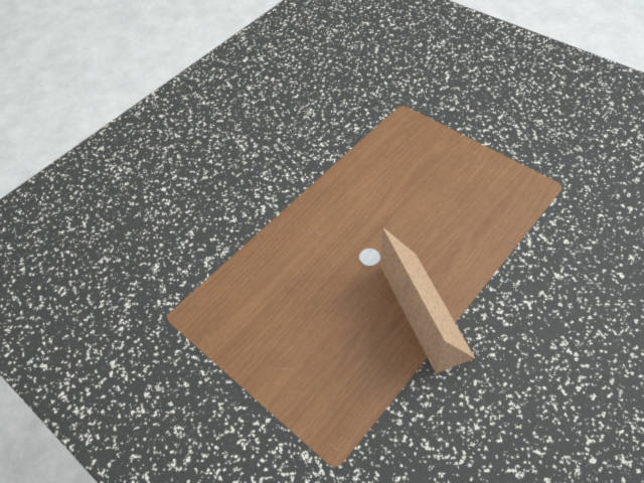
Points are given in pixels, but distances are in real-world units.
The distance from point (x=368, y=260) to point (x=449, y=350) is 13.9cm.
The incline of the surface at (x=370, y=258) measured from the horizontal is 0°.
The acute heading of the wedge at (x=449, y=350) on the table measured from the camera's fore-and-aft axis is 15°.
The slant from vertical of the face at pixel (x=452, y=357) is 0°.
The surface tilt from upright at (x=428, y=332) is 0°.
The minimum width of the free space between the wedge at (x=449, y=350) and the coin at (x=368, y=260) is 0.4cm.
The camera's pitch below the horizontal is 54°.
